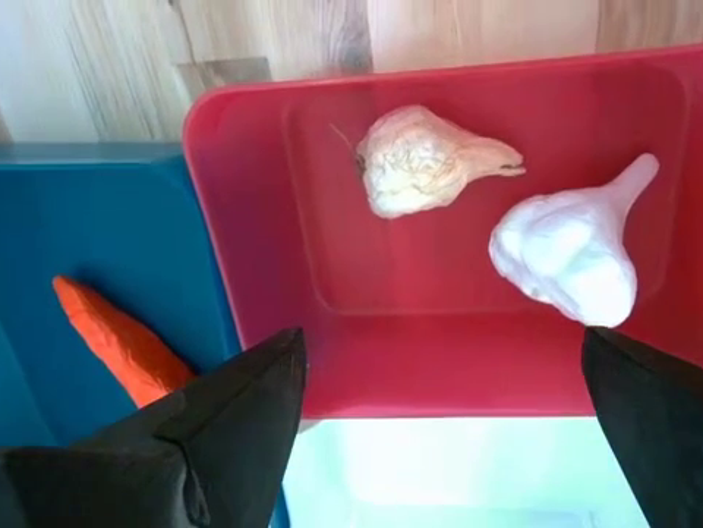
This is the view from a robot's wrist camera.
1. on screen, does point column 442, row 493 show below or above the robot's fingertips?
below
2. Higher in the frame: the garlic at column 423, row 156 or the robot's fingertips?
the garlic at column 423, row 156
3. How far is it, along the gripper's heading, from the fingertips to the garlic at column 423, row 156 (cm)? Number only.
7.4
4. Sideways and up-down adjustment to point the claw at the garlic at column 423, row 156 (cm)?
0.3 left, 3.6 up
